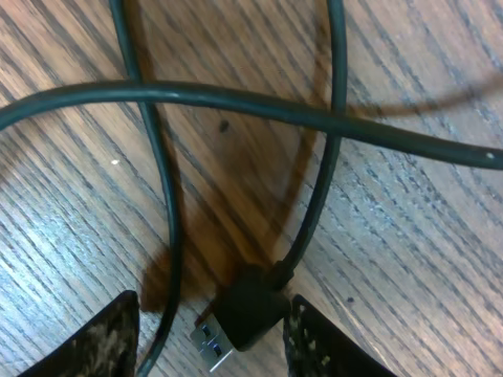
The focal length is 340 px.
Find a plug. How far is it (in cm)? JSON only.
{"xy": [252, 307], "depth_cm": 8.9}
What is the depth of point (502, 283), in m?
0.10
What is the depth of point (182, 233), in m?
0.10
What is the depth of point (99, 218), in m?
0.10
